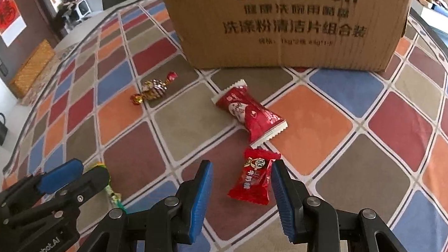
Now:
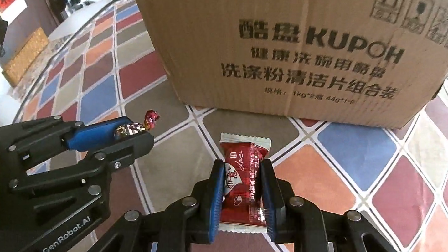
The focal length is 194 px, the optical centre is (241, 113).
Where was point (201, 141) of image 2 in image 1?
[211, 93]
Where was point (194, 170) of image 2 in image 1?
[205, 114]
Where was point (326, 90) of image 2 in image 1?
[306, 34]
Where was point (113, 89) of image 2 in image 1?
[129, 70]
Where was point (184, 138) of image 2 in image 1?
[196, 92]
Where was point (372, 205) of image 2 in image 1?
[369, 129]
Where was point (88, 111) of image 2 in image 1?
[106, 90]
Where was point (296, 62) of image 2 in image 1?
[278, 12]
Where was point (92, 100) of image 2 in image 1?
[109, 82]
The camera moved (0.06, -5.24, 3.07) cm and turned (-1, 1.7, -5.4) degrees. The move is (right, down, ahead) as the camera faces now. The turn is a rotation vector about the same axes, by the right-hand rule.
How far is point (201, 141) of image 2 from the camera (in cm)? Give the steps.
In image 1: (211, 93)
Lens distortion: small
Corrected for the turn = (211, 93) rotated by (1, -1.7, 5.4) degrees = (207, 86)
Parallax in y = 86 - 141 = -55 px
Pixels from centre = 86 - 113 = -27 px
Depth = (focal length · move down - pixels from centre · move ahead) / parallax = (194 · (-5.24) - (-27) · 3.07) / (-55) = (-1016.56 - (-82.89)) / (-55) = -933.67 / (-55) = 17.0 cm
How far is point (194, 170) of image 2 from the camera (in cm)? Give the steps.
In image 1: (205, 114)
Lens distortion: small
Corrected for the turn = (205, 114) rotated by (1, -1.7, 5.4) degrees = (199, 107)
Parallax in y = 107 - 170 = -63 px
Pixels from centre = 107 - 113 = -6 px
Depth = (focal length · move down - pixels from centre · move ahead) / parallax = (194 · (-5.24) - (-6) · 3.07) / (-63) = (-1016.56 - (-18.42)) / (-63) = -998.14 / (-63) = 15.8 cm
